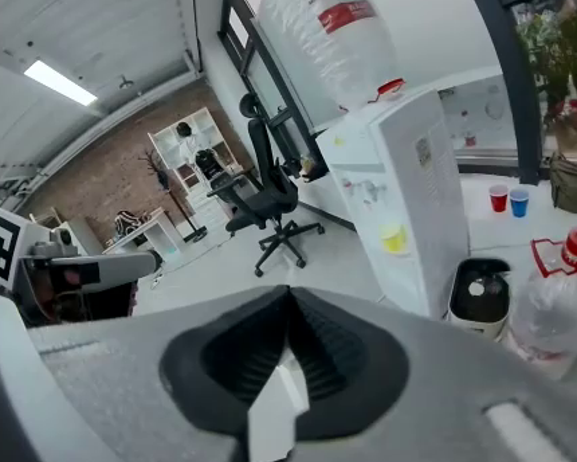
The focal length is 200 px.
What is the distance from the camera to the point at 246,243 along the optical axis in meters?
2.382

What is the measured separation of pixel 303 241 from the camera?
6.009ft

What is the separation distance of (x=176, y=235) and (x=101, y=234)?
1.635 metres

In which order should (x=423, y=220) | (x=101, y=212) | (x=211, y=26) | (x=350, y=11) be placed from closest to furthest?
(x=350, y=11) < (x=423, y=220) < (x=211, y=26) < (x=101, y=212)

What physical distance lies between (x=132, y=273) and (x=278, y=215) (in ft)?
4.869

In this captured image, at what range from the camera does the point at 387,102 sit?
428 millimetres

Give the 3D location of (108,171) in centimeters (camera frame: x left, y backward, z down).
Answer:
(330.9, -285.4, -93.5)

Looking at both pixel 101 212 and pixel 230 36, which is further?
pixel 101 212

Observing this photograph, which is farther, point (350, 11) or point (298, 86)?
point (298, 86)

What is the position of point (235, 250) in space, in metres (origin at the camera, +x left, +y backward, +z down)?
(0.618, -2.368, 0.238)

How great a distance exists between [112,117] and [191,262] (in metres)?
2.824

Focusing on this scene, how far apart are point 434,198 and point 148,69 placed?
3994 mm

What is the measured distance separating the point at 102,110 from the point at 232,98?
2418 mm

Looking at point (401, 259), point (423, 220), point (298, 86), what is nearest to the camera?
point (423, 220)

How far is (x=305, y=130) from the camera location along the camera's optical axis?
6.034 ft

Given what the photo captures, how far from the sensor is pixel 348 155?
0.527m

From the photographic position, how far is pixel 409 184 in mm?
447

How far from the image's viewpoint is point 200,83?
2877mm

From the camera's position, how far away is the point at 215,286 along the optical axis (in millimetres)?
1917

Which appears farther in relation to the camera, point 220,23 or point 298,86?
point 220,23

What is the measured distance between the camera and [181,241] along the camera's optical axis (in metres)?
3.454

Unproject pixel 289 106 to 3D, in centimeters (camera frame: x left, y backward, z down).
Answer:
(-0.9, -173.7, -120.5)

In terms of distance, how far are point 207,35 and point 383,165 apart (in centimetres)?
325.4
